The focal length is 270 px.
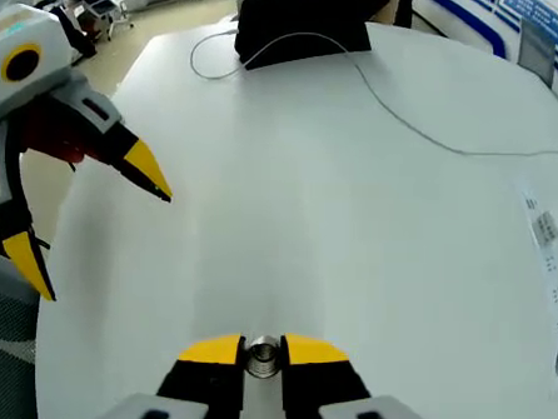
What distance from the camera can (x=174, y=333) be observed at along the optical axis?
177mm

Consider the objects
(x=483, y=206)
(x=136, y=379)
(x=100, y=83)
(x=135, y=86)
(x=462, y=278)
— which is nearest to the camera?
(x=136, y=379)

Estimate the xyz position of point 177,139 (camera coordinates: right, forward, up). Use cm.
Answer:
(-11.6, 27.8, 8.1)

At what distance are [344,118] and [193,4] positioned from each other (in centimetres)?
375.2

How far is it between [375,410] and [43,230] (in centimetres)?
170.7

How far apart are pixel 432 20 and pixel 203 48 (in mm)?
3209

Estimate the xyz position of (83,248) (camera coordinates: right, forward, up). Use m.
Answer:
(-0.198, 0.211, -0.039)

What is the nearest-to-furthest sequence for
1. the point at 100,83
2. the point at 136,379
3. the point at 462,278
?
1. the point at 136,379
2. the point at 462,278
3. the point at 100,83

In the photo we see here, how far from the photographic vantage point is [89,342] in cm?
16.6

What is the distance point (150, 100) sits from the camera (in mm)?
321

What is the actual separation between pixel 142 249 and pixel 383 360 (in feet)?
0.732

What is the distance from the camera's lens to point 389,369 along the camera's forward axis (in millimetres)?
161

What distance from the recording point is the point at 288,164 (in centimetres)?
25.5

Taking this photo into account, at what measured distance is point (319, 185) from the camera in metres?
0.242

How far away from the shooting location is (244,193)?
0.786 feet

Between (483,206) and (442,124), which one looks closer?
(483,206)

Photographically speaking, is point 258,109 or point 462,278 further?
point 258,109

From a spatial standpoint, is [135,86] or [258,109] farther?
[135,86]

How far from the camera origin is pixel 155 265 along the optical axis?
0.672 ft

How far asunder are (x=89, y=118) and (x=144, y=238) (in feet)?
0.394

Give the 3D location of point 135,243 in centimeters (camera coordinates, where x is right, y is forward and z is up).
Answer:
(-13.1, 21.5, -3.1)

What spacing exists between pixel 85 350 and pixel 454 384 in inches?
12.66

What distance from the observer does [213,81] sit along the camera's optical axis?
334mm
